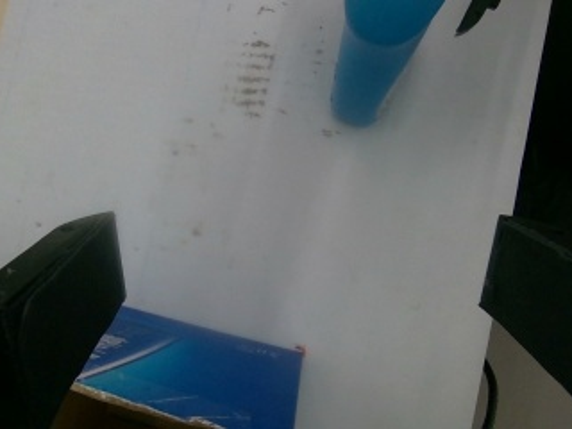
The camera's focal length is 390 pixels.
Determine whether the point at 551,304 or the point at 218,86 is closer to the camera.
[A] the point at 218,86 [B] the point at 551,304
-> [B] the point at 551,304
How far does the point at 310,92 sit from the point at 292,329?
[A] 14.2 in [B] 24.4 in [C] 8.2 in [D] 42.1 in
-> [C] 8.2 in
What is the distance between the camera and the point at 226,281?
[A] 13.4 in [B] 7.5 in
-> [A] 13.4 in
How far off is the point at 302,70 from the point at 218,86?
[A] 1.6 in [B] 3.1 in [C] 5.9 in [D] 0.8 in
-> [B] 3.1 in
Camera distance of the point at 388,342?
[A] 26.0 in [B] 12.9 in
-> [B] 12.9 in
Need depth of the point at 292,329 from the camera.
[A] 23.0 in [B] 13.1 in
-> [B] 13.1 in
how far away is the point at 551,304 from the point at 226,281
[A] 6.4 in [B] 11.3 in [C] 3.7 in [D] 2.1 in
-> [B] 11.3 in
